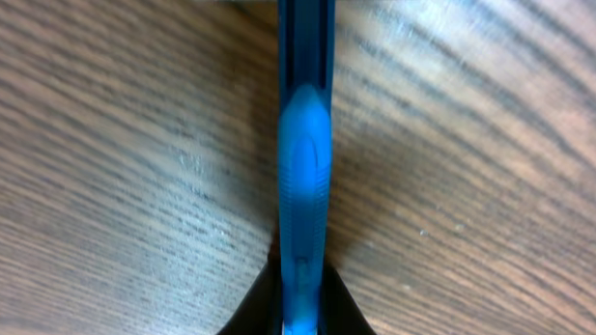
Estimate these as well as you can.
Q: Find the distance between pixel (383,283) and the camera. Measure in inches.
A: That's 4 inches.
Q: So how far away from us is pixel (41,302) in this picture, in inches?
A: Its depth is about 4 inches.
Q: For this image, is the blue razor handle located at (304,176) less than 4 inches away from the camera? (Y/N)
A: Y
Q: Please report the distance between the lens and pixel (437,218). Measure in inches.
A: 3 inches, roughly.
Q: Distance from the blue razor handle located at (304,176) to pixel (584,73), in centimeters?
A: I'd say 6 centimeters.
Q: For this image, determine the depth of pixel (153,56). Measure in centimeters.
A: The camera is 7 centimeters from pixel (153,56).
